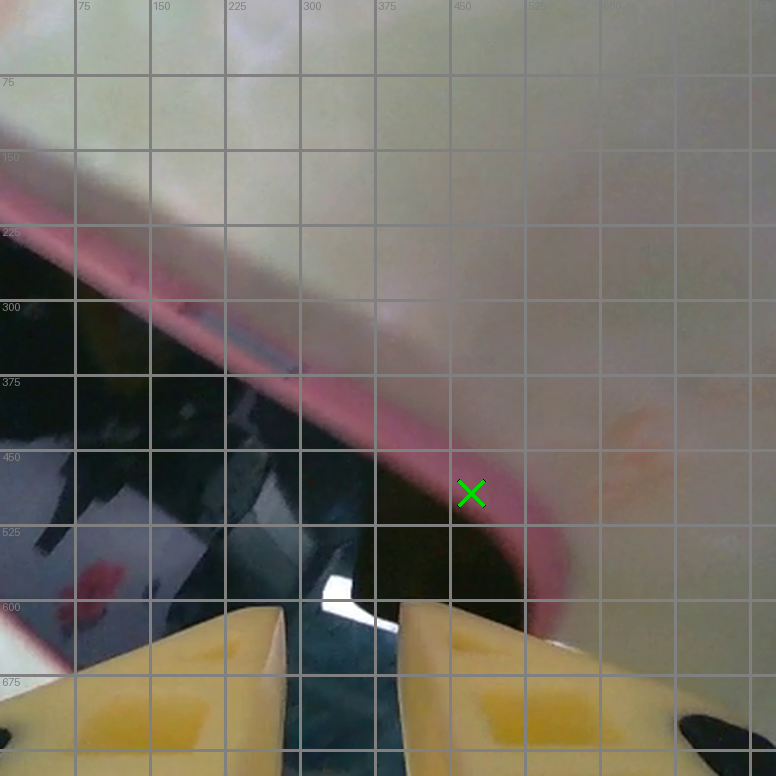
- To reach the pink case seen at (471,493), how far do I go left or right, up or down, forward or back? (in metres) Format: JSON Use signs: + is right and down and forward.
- {"right_m": 0.015, "down_m": -0.017, "forward_m": 0.006}
